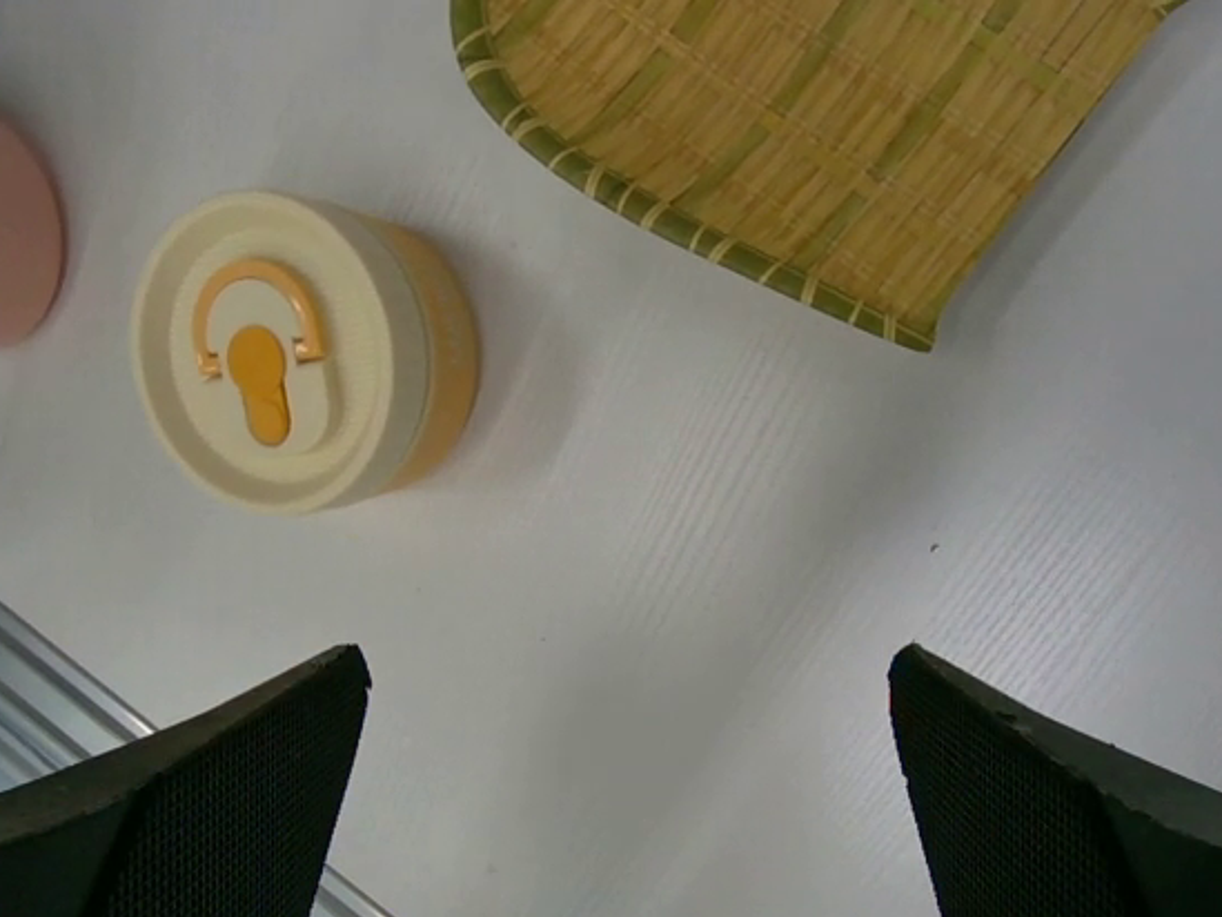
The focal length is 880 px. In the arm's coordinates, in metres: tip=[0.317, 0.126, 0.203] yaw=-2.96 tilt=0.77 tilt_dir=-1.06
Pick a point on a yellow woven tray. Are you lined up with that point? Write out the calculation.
Yellow woven tray: pixel (822, 134)
Spot straight below the gripper: (776, 521)
Gap right in the picture ≈ 0.013 m
Gap up in the picture ≈ 0.132 m
Picture right, in the arm's axes = (cos(yaw), sin(yaw)) = (cos(-2.96), sin(-2.96)) = (-0.984, -0.181)
Picture up, in the arm's axes = (-sin(yaw), cos(yaw)) = (0.181, -0.984)
Move = gap right × picture right + gap up × picture up = 0.013 × (-0.984, -0.181) + 0.132 × (0.181, -0.984) = (0.011, -0.132) m
Target = tip + move = (0.317, 0.126) + (0.011, -0.132) = (0.328, -0.006) m
Length of the move = √(0.011² + (-0.132)²) = 0.132 m
Lined up (within 0.02 m)? 0.132 ≥ 0.02, so no
